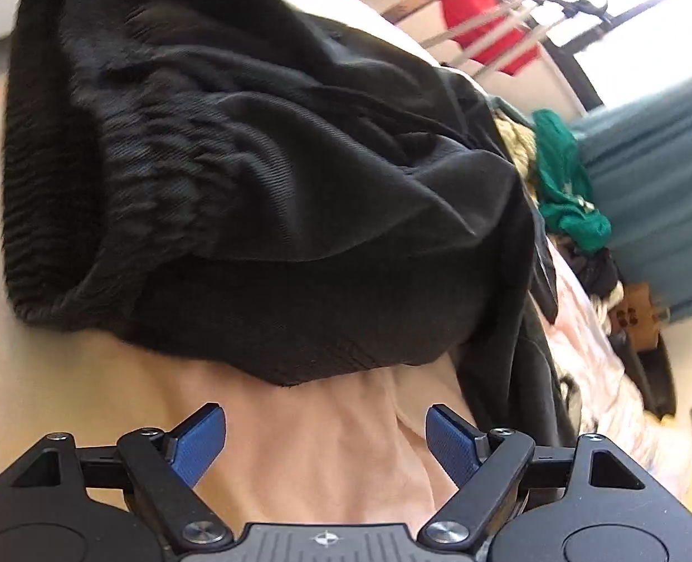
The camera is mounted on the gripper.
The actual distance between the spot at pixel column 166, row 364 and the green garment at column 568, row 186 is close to one hundred seventy-one centimetres.
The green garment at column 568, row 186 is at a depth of one hundred fifty-one centimetres.
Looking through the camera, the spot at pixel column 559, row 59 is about one hundred forty-six centimetres away.
